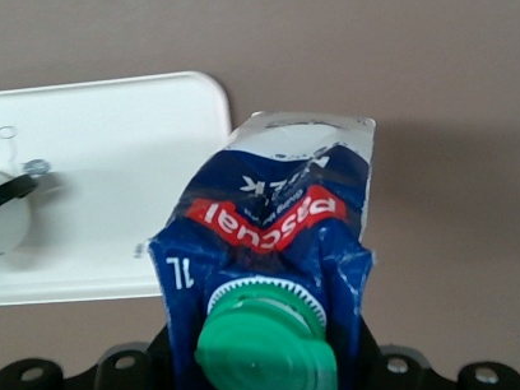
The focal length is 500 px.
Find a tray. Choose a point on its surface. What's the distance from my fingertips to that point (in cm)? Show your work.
Where the fingertips would meet: pixel (274, 323), depth ≈ 16.4 cm
Tray: pixel (117, 147), depth ≈ 48.3 cm
Forward = object depth − fingertip depth = 48.3 − 16.4 = 31.9 cm
Right of the fingertips ≈ -17.4 cm
Down from the fingertips ≈ -5.6 cm
Distance = √(forward² + right² + down²) = √(31.9² + (-17.4)² + (-5.6)²) = 36.8 cm
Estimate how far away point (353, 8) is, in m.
0.45
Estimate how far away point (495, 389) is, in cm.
10.4
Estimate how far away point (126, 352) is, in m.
0.12
